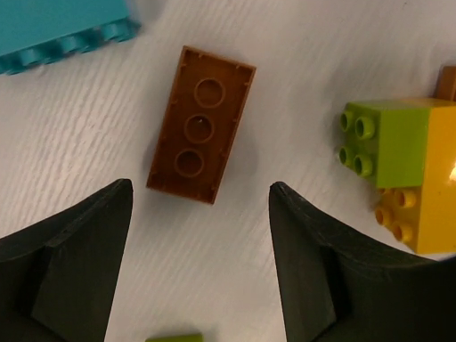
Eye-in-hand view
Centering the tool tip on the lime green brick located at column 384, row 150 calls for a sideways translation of 2.9 in to the right.
